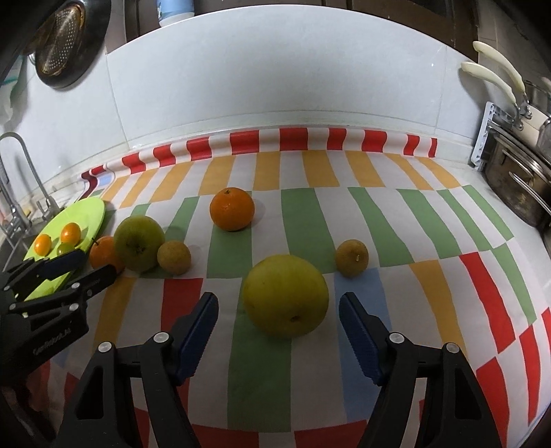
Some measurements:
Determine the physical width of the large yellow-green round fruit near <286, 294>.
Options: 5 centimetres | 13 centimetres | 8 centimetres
5 centimetres
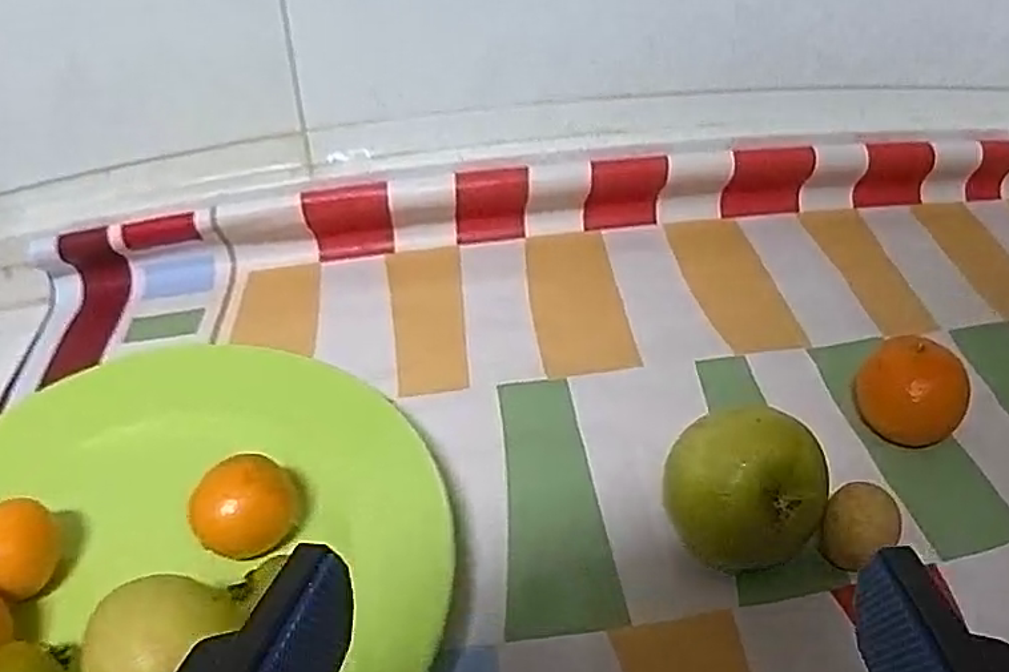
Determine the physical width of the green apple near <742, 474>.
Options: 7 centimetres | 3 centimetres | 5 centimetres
5 centimetres
